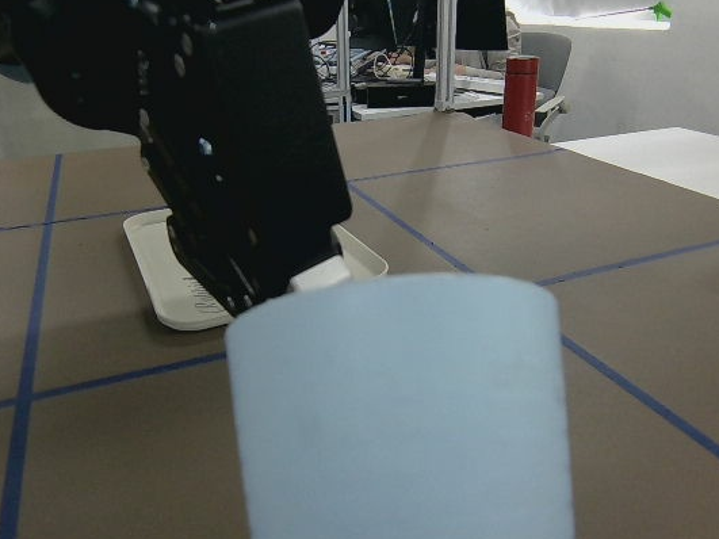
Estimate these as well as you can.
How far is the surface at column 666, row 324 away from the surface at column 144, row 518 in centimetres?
41.9 centimeters
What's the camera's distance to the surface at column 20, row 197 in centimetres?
88.8 centimeters
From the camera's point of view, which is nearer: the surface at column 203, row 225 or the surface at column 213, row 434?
the surface at column 203, row 225
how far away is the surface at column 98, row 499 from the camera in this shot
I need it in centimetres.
35.8 centimeters
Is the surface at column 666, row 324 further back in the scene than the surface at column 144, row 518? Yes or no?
yes
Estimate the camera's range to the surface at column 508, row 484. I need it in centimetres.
11.8 centimeters
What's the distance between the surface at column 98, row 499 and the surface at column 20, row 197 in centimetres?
66.7 centimeters
